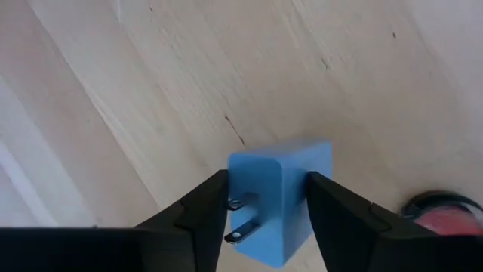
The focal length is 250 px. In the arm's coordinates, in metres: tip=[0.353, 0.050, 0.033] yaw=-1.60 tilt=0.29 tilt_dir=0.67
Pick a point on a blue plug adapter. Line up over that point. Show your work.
Blue plug adapter: pixel (279, 198)
Where the gripper would land: (266, 181)
Gap right in the image ≈ 0.007 m
Gap up in the image ≈ -0.001 m
Image right, in the arm's axes = (cos(yaw), sin(yaw)) = (cos(-1.60), sin(-1.60)) = (-0.029, -1.000)
Image up, in the arm's axes = (-sin(yaw), cos(yaw)) = (1.000, -0.029)
Move = gap right × image right + gap up × image up = 0.007 × (-0.029, -1.000) + (-0.001) × (1.000, -0.029) = (-0.001, -0.007) m
Target = tip + move = (0.353, 0.050) + (-0.001, -0.007) = (0.352, 0.043) m
Length of the move = √((-0.001)² + (-0.007)²) = 0.007 m
Lined up before moving (within 0.02 m)? 0.007 < 0.02, so yes
